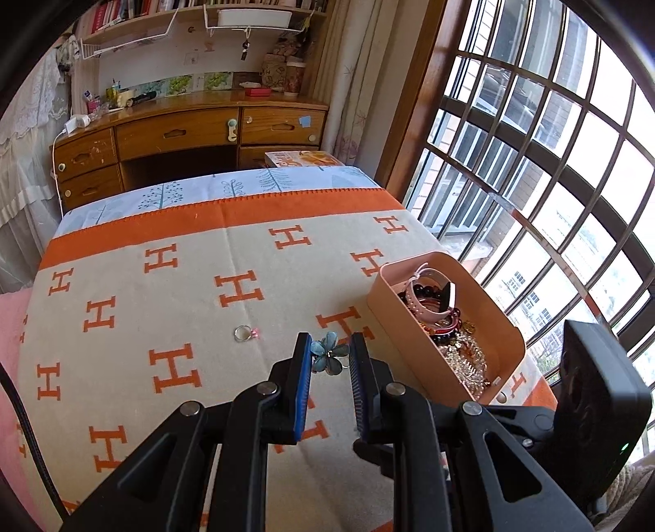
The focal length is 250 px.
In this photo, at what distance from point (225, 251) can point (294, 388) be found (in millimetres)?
248

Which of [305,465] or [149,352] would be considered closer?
[305,465]

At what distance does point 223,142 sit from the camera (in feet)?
2.580

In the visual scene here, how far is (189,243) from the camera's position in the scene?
0.288 metres

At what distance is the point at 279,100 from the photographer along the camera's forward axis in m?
0.769

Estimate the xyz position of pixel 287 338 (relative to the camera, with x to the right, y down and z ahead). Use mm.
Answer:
(-37, 57, 232)

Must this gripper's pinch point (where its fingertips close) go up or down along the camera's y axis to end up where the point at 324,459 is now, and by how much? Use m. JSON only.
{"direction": "down", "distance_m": 0.109}

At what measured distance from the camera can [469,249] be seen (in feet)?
2.261

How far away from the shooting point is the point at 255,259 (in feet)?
0.955

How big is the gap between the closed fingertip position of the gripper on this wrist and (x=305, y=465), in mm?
115

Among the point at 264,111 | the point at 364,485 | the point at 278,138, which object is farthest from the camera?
the point at 278,138

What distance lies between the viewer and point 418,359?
0.220 metres

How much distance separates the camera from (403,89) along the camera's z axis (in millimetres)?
651

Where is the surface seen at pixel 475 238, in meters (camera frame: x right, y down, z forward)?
(0.450, -0.119, 0.659)

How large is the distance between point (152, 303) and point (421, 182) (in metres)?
0.985

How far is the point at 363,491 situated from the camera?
145mm

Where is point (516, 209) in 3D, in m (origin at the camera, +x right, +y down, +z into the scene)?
(0.504, -0.181, 0.508)

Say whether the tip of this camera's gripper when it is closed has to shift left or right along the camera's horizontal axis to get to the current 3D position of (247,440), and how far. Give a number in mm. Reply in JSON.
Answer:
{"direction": "left", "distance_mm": 21}

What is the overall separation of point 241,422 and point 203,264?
0.246 metres

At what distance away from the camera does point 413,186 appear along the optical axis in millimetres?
905

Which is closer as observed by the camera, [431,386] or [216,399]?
[216,399]

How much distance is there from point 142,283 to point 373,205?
383 millimetres

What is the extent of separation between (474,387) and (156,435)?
10.47 inches

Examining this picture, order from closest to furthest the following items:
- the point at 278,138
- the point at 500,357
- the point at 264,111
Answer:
the point at 500,357, the point at 264,111, the point at 278,138

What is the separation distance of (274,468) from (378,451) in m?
0.088

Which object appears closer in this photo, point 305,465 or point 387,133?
point 305,465

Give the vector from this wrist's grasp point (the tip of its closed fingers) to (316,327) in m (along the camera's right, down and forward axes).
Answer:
(-0.010, 0.014, 0.115)
